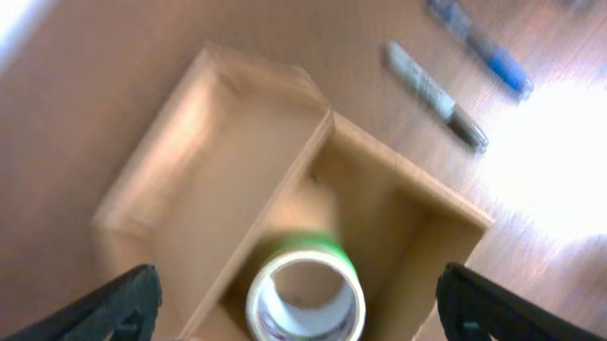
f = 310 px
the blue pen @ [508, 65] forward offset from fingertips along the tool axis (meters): 0.258
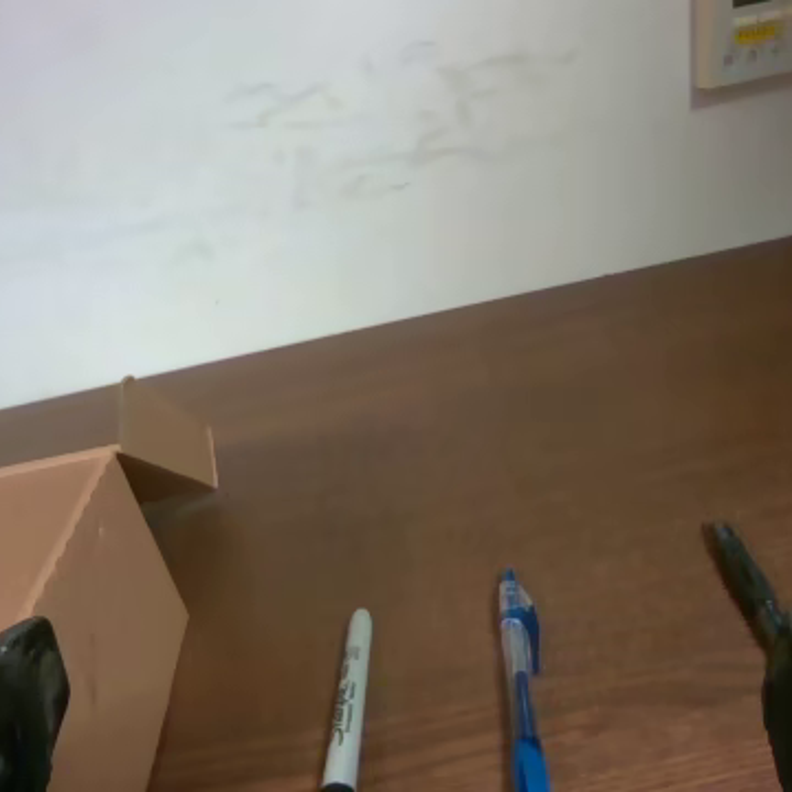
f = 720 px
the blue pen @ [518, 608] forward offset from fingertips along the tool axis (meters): 0.175
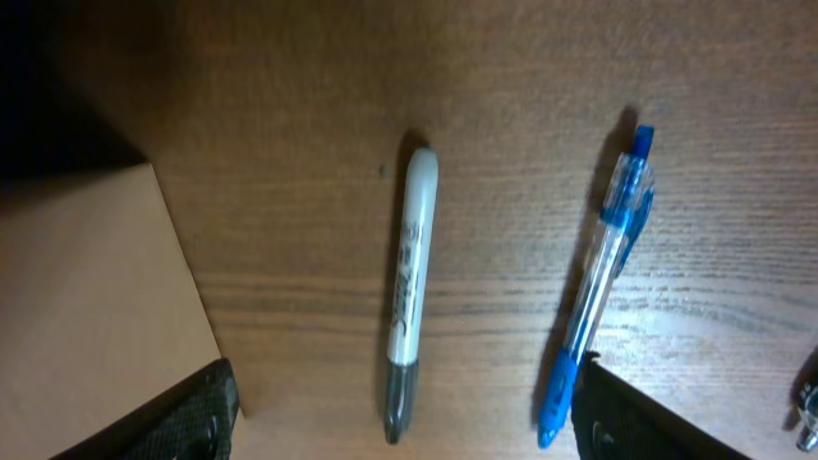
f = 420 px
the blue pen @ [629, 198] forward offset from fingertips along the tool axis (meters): 0.060
